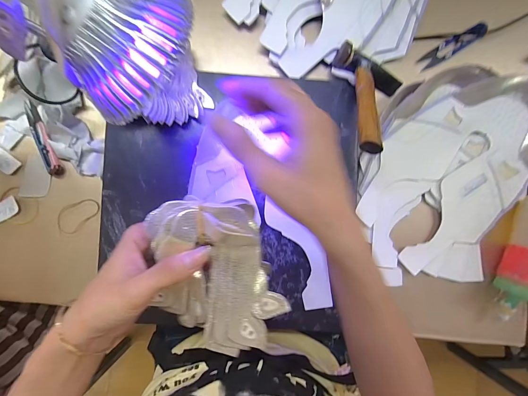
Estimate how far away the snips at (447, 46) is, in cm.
37.3
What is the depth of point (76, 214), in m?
0.348
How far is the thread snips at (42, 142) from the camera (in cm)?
34.7
